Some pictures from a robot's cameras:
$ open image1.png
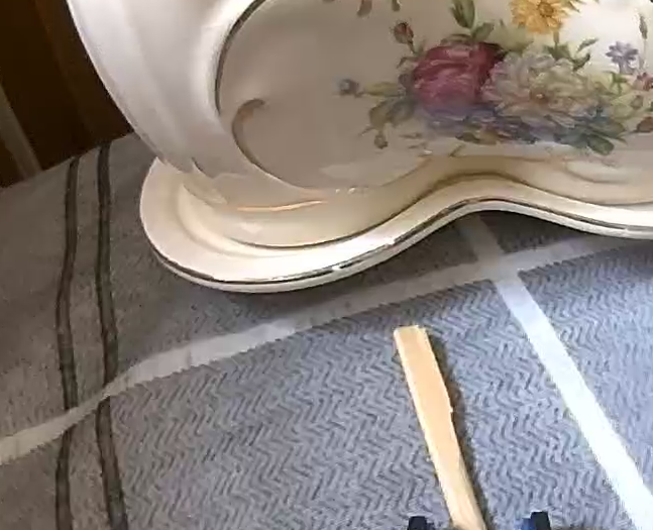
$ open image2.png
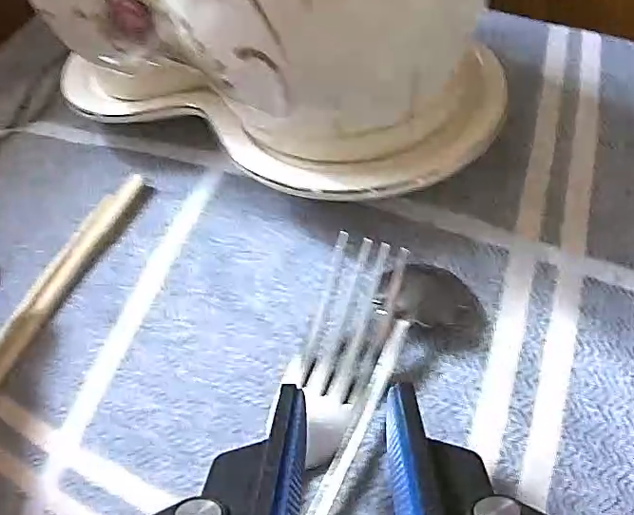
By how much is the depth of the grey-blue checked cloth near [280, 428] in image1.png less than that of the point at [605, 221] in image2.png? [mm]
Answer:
23
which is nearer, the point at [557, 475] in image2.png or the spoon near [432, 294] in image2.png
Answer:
point at [557, 475] in image2.png
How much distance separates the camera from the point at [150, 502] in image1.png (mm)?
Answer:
140
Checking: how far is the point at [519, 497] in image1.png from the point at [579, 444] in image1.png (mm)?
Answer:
20
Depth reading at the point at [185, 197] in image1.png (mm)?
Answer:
174
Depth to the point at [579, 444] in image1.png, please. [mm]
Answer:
128
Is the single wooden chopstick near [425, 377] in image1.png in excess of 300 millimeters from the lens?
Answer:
nope
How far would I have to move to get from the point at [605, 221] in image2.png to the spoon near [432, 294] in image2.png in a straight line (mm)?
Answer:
64
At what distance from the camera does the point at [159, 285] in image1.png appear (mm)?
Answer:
187
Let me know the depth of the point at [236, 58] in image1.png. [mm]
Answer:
110
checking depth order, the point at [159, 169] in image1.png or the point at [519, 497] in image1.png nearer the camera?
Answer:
point at [519, 497] in image1.png
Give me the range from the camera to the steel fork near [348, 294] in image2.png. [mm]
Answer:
172
